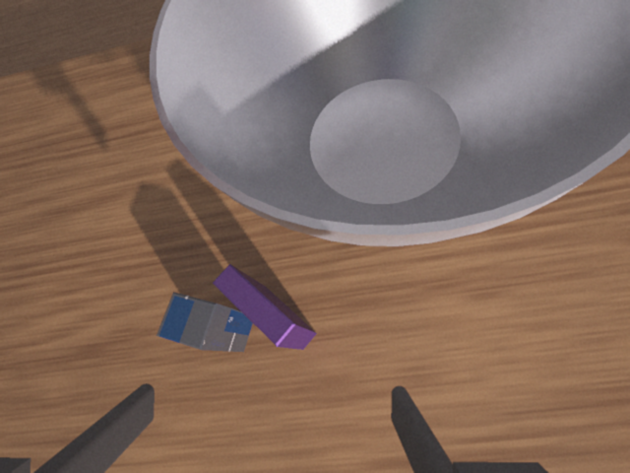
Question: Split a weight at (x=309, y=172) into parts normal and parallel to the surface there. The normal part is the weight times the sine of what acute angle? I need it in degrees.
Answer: Approximately 43 deg.

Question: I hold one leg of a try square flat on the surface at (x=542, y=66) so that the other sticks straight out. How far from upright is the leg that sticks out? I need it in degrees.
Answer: Approximately 58 deg.

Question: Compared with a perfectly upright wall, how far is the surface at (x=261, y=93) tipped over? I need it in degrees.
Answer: Approximately 35 deg.

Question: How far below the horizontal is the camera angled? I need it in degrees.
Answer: Approximately 68 deg.

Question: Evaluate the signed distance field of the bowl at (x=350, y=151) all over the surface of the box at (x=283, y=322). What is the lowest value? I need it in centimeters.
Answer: Approximately 3cm.

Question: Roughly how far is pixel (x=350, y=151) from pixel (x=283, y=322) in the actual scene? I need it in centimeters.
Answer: Approximately 13cm.

